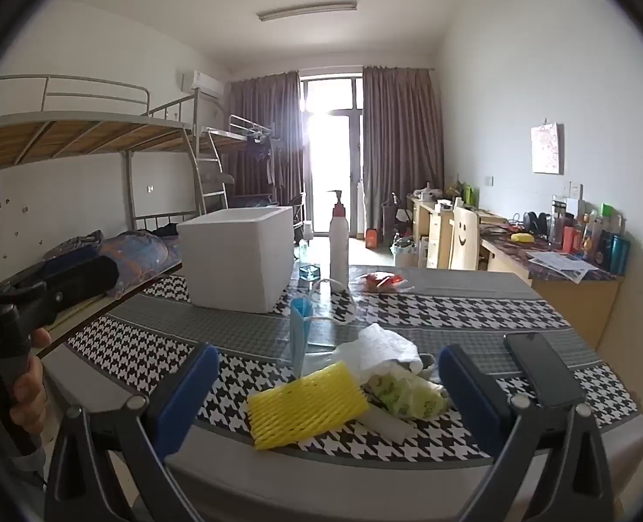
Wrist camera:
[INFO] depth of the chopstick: not visible
[INFO] more distant: pixel (473, 332) or pixel (344, 165): pixel (344, 165)
[INFO] white foam box pixel: (238, 258)
[INFO] distance from the white pump bottle at (339, 244) to pixel (286, 239): 4 inches
[INFO] pixel of the black phone: (542, 368)
[INFO] the crumpled white tissue z distance from camera: 10 inches
